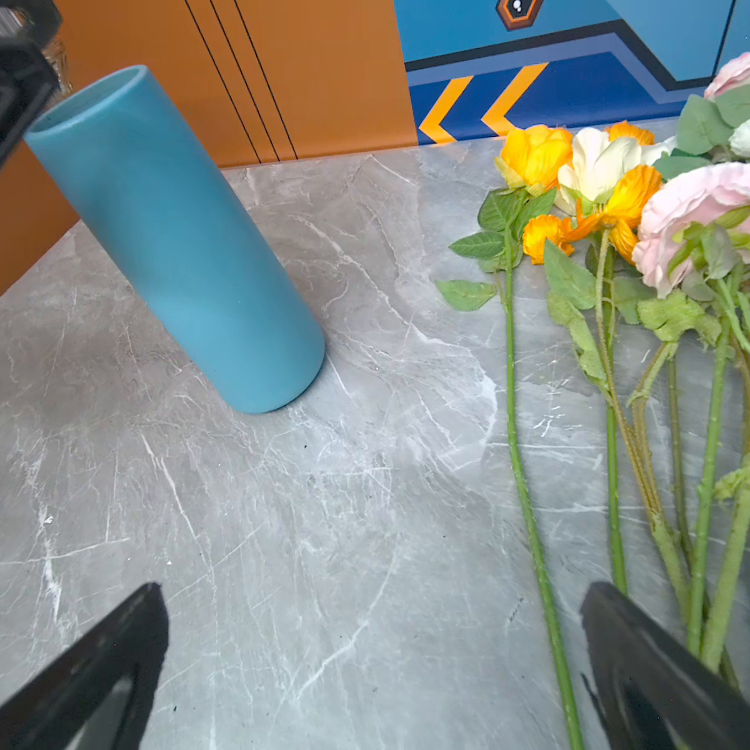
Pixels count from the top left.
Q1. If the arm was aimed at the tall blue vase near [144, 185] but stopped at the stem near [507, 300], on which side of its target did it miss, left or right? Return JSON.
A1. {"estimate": "right"}

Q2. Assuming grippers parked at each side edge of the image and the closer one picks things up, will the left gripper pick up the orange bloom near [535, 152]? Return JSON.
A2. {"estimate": "no"}

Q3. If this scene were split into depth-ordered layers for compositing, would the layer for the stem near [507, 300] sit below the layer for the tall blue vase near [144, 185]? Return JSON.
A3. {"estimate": "yes"}

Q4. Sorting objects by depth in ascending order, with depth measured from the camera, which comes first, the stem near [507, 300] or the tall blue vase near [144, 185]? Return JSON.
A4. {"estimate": "the tall blue vase"}

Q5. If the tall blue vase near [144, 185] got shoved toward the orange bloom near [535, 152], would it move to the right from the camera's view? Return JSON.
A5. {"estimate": "yes"}

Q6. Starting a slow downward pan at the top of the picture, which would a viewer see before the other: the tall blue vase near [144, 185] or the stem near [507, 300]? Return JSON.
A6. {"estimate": "the tall blue vase"}

